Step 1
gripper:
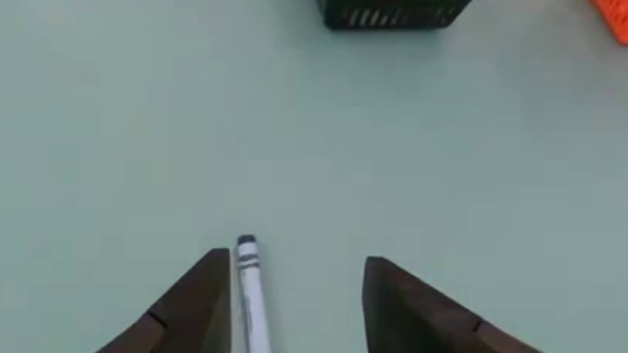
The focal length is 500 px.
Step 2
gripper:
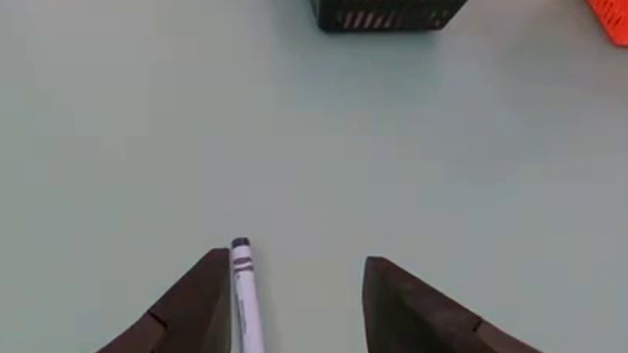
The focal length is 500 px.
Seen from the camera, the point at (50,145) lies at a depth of 23.4 cm.
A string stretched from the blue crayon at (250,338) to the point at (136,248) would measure 6.5 cm.
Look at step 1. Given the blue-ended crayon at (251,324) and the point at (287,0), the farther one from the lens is the point at (287,0).
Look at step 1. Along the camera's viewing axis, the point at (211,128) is 25.9 cm out.
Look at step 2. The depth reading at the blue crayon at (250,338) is 18.6 cm.
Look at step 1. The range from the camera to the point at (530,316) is 21.9 cm.
